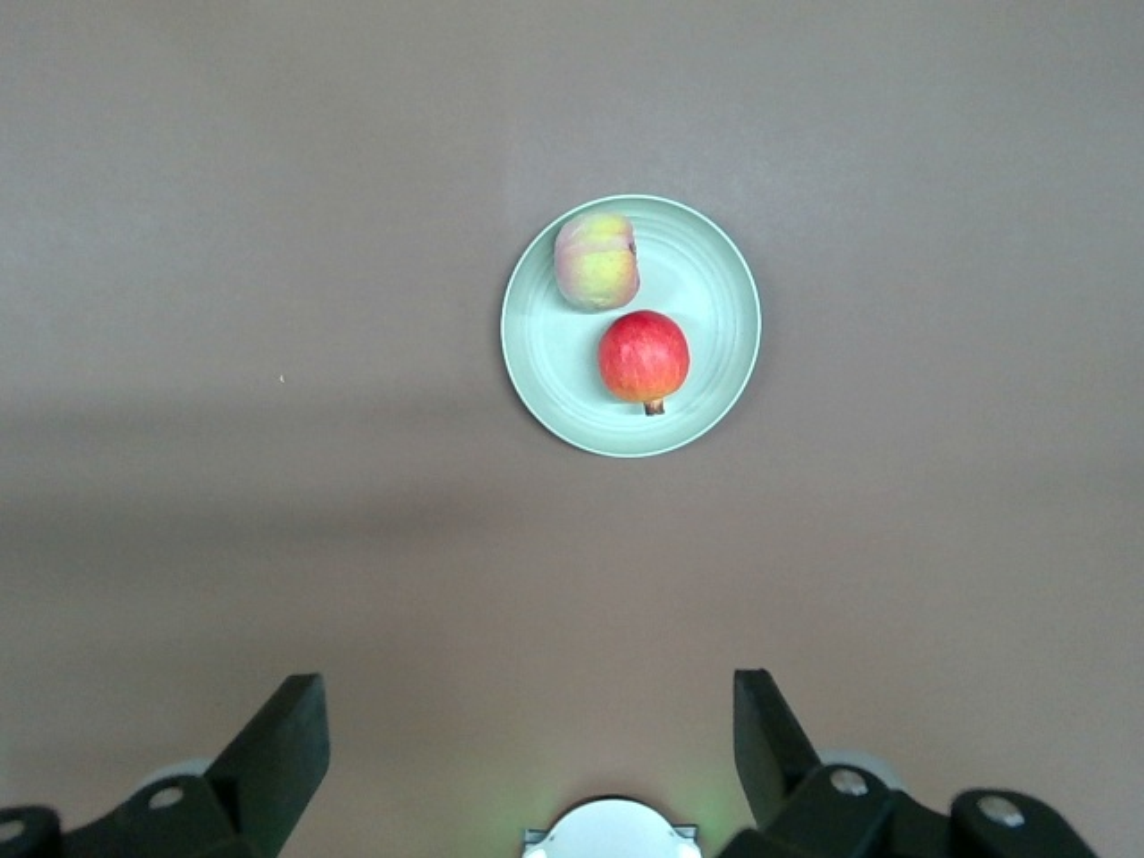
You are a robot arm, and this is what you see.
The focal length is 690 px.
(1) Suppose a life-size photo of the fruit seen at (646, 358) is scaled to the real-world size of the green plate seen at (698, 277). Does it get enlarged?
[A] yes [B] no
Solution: A
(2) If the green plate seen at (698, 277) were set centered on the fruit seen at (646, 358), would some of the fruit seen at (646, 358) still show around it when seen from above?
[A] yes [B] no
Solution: B
